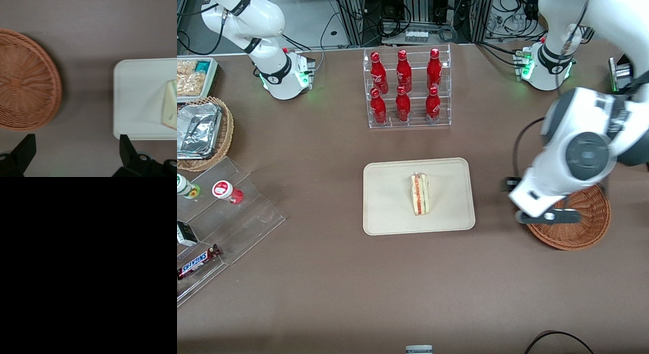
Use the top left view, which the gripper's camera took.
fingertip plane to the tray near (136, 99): 26.7 cm.
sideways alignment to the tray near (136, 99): Right 15.6 cm.
